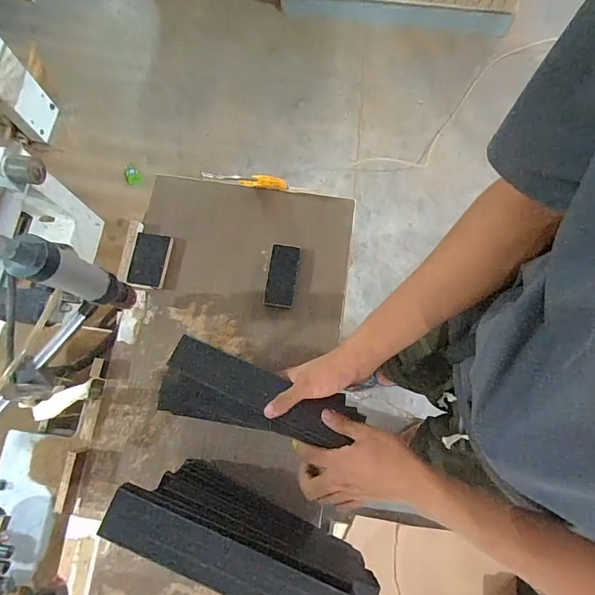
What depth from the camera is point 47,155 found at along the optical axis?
60.69 inches

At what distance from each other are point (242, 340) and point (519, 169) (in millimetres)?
465

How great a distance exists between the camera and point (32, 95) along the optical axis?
1.454m

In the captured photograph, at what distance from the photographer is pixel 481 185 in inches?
67.53

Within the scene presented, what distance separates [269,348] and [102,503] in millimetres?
352

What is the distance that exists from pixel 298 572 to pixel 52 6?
2.117 m

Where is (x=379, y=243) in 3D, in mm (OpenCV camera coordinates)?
(340, -223, 1584)

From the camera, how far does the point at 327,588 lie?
412 millimetres

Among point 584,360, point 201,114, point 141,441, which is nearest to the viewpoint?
point 584,360

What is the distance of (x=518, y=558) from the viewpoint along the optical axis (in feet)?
1.227

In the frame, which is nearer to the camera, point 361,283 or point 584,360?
point 584,360

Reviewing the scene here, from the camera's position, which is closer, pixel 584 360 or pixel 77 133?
pixel 584 360

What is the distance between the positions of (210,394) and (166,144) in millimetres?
1427

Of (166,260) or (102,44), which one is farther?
(102,44)

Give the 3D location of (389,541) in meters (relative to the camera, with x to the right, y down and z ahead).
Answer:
(0.295, 0.785, 1.233)

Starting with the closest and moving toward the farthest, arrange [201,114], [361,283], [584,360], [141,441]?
[584,360] < [141,441] < [361,283] < [201,114]

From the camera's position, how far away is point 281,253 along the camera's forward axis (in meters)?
0.675

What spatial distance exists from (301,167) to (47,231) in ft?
3.496

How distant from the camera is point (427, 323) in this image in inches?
18.67

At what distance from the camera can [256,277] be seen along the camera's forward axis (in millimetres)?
670

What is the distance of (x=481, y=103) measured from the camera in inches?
72.47

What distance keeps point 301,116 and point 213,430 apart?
1479mm

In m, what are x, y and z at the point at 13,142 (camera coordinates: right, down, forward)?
(-1.095, -0.596, 1.480)
